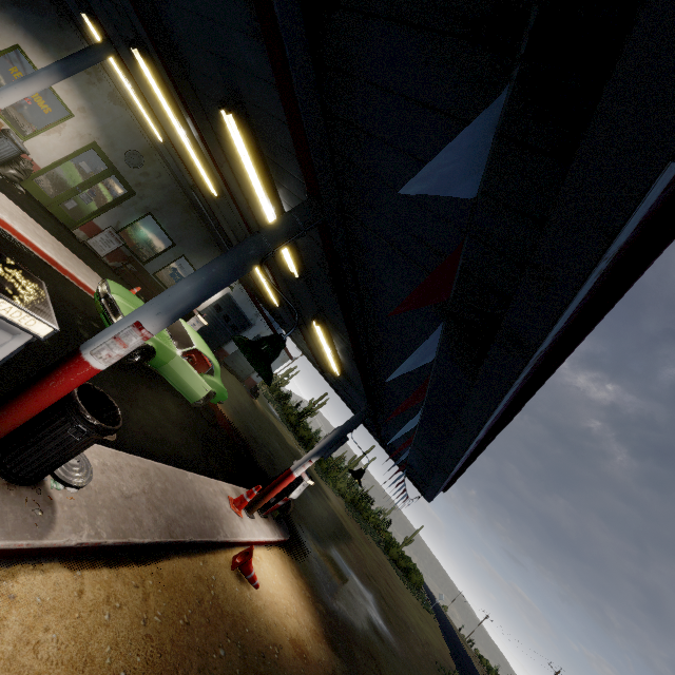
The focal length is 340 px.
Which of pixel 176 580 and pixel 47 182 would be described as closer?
pixel 176 580

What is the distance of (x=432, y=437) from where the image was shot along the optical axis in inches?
249

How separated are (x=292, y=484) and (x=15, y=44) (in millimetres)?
13168

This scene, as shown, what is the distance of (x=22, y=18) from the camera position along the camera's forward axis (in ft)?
27.3

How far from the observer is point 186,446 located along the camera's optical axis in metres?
8.00

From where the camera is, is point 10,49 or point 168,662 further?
point 10,49

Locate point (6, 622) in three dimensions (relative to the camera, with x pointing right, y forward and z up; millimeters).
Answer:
(-2566, 2619, -2214)

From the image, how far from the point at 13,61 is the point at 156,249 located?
6.43 meters

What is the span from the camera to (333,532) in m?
18.2

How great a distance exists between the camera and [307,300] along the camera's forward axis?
26.1ft

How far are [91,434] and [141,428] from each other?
371 centimetres

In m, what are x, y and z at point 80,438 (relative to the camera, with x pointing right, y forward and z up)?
(-2.49, 3.27, -0.98)

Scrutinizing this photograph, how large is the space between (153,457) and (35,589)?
344 cm

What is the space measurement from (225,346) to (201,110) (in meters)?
17.6

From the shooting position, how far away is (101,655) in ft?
10.00

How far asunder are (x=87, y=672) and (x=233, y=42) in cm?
575

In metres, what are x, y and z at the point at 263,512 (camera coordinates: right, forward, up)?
(-1.91, 8.66, -4.48)

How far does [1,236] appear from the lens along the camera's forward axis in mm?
6891

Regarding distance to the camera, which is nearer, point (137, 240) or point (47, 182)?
point (47, 182)

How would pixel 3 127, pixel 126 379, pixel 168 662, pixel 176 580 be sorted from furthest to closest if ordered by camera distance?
pixel 3 127, pixel 126 379, pixel 176 580, pixel 168 662

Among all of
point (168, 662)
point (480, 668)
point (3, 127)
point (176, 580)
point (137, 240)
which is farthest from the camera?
point (480, 668)

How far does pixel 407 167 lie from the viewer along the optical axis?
90.1 inches

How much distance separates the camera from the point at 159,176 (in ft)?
40.6
